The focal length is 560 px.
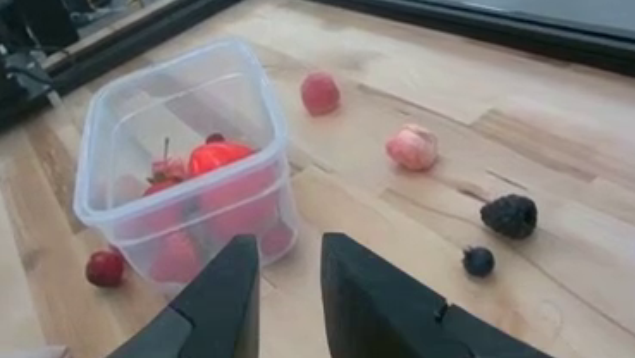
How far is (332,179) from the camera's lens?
39.0 centimetres

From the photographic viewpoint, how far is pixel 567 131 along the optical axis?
0.371 metres

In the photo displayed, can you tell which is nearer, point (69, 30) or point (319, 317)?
point (319, 317)

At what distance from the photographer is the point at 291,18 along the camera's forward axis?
2.088 ft

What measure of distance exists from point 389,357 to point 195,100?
37.5cm

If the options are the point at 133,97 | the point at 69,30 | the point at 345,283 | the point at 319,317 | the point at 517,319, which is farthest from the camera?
the point at 69,30

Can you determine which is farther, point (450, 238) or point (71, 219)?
point (71, 219)

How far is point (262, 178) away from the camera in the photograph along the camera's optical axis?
0.943 ft

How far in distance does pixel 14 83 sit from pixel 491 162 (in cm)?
52.4

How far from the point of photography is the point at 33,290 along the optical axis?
1.221 ft

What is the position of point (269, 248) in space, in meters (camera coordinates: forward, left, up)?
(0.328, 0.029, -0.040)

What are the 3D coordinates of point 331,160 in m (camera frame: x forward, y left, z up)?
(0.408, -0.008, 0.013)

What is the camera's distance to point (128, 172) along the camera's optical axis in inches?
14.77

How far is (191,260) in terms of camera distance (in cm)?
31.2

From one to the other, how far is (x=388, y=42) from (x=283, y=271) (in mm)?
279

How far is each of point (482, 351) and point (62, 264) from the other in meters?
0.382

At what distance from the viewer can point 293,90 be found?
0.505m

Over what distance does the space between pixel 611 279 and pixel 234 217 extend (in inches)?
7.17

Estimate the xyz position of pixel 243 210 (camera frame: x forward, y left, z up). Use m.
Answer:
(0.296, 0.040, -0.017)

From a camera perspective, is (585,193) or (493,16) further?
(493,16)

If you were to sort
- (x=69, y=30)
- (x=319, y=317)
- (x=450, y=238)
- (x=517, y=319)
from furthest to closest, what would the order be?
1. (x=69, y=30)
2. (x=450, y=238)
3. (x=319, y=317)
4. (x=517, y=319)

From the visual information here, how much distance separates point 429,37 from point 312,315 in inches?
12.14

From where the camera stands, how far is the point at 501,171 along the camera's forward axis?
357mm
